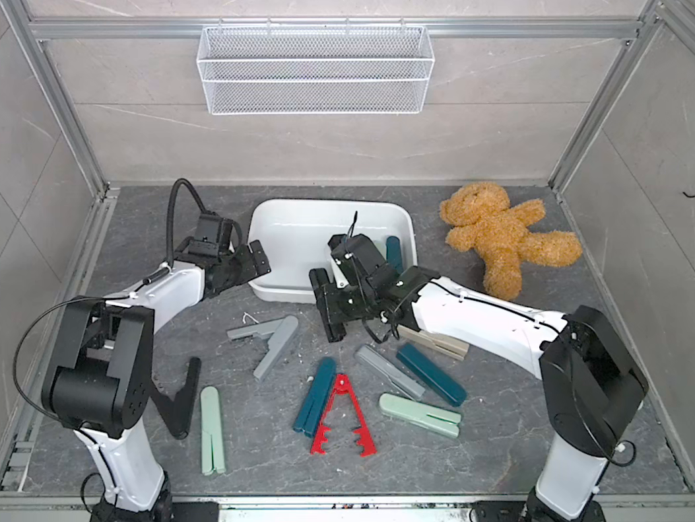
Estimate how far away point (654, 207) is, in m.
0.955
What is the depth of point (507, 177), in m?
1.268
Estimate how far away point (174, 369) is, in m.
0.921
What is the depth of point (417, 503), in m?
0.784
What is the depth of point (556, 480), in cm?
60.7
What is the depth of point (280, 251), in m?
1.143
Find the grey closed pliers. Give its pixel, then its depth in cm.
(400, 378), 87.4 cm
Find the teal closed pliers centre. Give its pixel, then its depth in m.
(310, 417), 0.842 m
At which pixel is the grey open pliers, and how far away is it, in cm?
(278, 332), 94.8 cm
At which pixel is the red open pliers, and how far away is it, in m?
(342, 384), 0.876 m
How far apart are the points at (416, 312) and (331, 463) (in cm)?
36.2
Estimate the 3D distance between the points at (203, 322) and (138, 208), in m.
0.375
